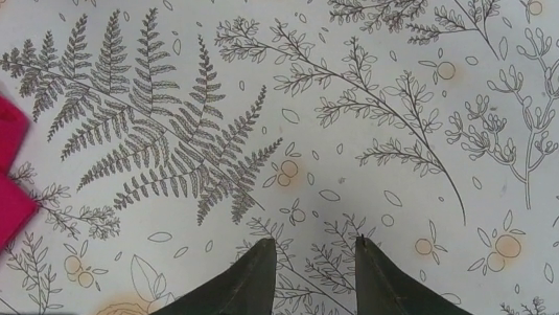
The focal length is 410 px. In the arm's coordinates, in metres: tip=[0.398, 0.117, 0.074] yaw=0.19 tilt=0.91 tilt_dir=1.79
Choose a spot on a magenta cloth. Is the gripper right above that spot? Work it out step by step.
Magenta cloth: at (9, 206)
Going straight down, the gripper lands at: (319, 237)
Offset right in the picture ≈ -0.155 m
Offset up in the picture ≈ 0.015 m
Picture right, in the arm's axes = (cos(yaw), sin(yaw)) = (cos(0.19), sin(0.19)) = (0.982, 0.189)
Picture up, in the arm's axes = (-sin(yaw), cos(yaw)) = (-0.189, 0.982)
Move = offset right · picture right + offset up · picture up = -0.155 · (0.982, 0.189) + 0.015 · (-0.189, 0.982) = (-0.155, -0.015) m
New position = tip + move = (0.398, 0.117) + (-0.155, -0.015) = (0.243, 0.102) m
Length of the move = √((-0.155)² + (-0.015)²) = 0.156 m
Lined up (within 0.02 m)? 0.156 ≥ 0.02, so no
